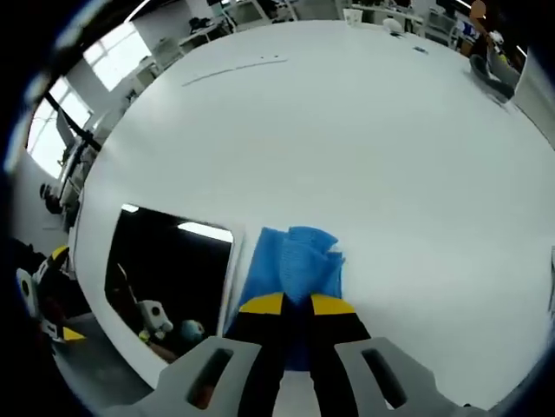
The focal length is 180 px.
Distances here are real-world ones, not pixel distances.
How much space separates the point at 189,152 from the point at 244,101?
0.11m

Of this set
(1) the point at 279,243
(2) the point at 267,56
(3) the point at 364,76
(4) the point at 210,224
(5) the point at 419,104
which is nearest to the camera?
(1) the point at 279,243

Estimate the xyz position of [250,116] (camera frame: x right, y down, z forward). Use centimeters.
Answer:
(-4.9, -12.4, 21.1)

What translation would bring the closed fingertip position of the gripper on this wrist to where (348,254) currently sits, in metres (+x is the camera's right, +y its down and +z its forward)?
(0.035, -0.022, 0.004)

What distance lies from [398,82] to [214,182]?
0.32m

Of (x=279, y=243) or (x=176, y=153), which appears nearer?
(x=279, y=243)

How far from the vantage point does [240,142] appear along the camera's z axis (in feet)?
0.64

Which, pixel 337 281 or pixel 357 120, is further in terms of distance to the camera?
pixel 357 120

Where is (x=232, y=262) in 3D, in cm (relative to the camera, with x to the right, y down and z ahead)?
(-4.4, 4.1, 13.8)

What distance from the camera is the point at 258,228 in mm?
153

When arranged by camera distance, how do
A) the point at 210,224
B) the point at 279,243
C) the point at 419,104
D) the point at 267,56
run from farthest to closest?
the point at 267,56 > the point at 419,104 > the point at 210,224 > the point at 279,243

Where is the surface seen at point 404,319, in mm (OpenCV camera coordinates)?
(92, 84, 103)

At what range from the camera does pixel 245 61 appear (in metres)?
0.31

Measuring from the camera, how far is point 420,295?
4.20 inches

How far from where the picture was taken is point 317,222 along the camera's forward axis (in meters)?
0.14

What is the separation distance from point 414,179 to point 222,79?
0.38 m

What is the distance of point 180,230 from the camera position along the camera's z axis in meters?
0.16

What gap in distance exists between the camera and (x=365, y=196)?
146 mm

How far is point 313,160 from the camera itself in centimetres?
16.8

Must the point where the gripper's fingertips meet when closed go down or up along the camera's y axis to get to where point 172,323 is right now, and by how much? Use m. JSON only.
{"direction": "down", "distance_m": 0.052}

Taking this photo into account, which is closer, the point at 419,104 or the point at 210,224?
the point at 210,224

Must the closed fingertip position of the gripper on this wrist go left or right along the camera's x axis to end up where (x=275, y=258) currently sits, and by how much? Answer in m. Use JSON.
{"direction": "left", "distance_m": 0.020}

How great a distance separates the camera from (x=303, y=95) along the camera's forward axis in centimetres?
21.1

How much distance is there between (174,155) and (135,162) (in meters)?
0.13

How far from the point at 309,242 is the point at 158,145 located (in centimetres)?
30.0

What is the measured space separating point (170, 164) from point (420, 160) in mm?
308

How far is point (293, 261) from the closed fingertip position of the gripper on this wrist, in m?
0.03
